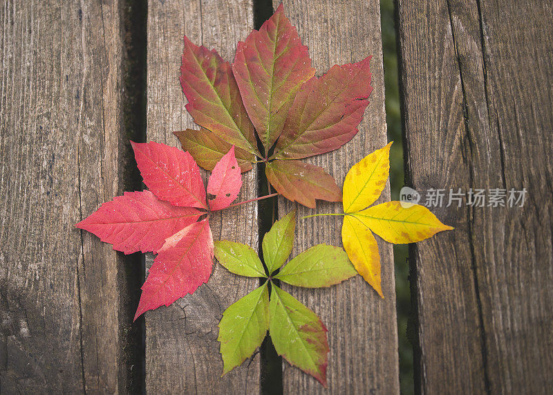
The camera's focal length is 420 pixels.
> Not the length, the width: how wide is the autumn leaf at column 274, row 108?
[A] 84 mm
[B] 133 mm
B
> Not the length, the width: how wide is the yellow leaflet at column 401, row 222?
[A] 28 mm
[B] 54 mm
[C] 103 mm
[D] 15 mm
A
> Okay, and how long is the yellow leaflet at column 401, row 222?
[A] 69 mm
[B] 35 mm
A
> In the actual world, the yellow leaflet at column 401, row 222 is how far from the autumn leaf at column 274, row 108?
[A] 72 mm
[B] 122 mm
B
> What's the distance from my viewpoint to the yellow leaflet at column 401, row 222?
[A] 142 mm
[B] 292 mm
B
